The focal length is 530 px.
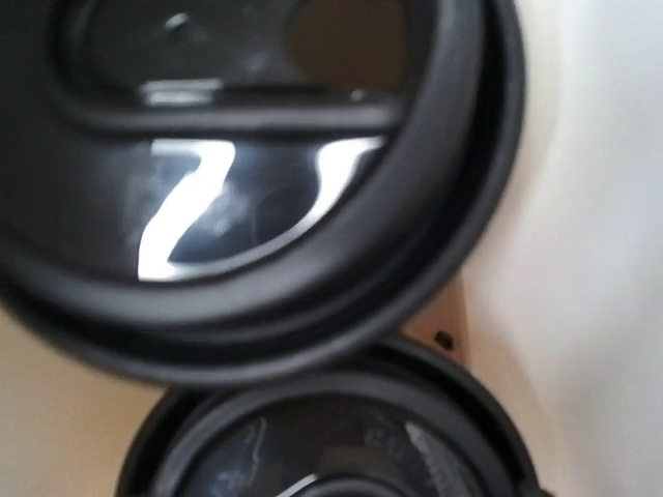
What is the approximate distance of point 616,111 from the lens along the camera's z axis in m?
0.21

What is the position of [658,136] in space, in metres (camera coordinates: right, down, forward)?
(0.153, -0.052, 0.218)

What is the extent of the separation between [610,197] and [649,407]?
0.361 feet

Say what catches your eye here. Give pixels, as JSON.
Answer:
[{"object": "takeout coffee", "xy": [259, 197]}]

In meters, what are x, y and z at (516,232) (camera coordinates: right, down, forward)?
(0.082, -0.007, 0.220)

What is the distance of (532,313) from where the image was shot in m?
0.23

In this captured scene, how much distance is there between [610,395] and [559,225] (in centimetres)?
9.0

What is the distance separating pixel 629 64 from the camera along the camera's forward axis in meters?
0.21

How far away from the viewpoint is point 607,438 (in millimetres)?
237

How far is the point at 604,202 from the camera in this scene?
22.1 cm

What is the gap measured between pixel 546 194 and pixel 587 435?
0.398 feet

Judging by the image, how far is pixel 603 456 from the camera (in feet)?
0.78

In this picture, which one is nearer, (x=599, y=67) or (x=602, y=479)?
(x=599, y=67)

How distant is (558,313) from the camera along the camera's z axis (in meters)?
0.23

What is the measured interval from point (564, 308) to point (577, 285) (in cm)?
1.2

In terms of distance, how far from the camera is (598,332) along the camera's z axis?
229mm
